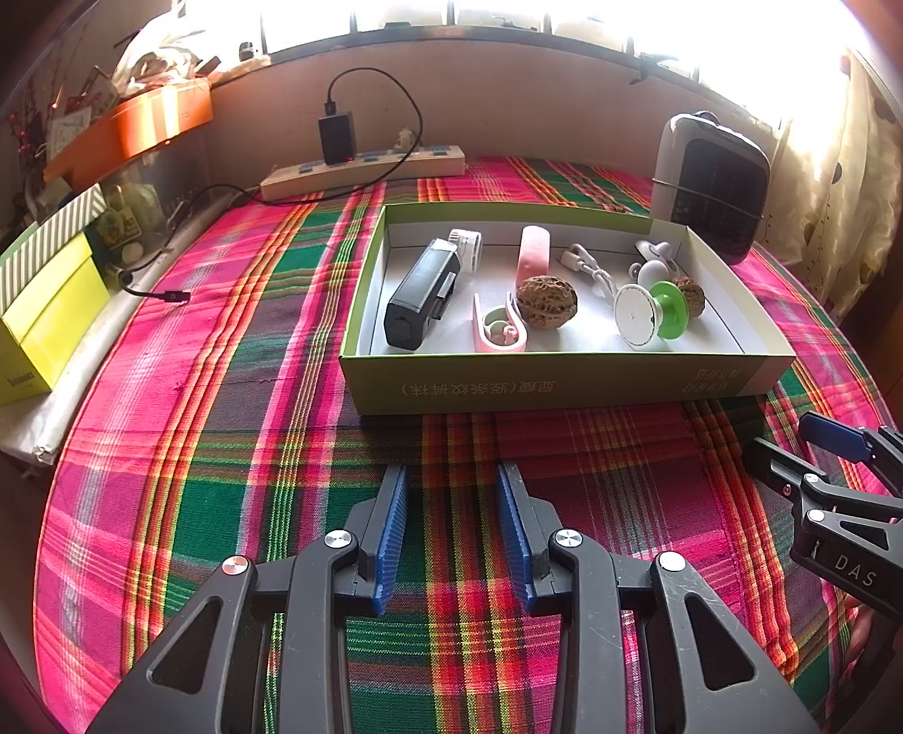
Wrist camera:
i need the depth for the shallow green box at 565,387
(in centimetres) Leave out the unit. 13.4
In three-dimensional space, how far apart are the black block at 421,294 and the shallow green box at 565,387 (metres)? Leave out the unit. 0.075
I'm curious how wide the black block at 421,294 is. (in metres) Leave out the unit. 0.024
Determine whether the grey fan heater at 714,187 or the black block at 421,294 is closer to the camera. black block
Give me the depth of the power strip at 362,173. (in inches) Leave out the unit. 13.5
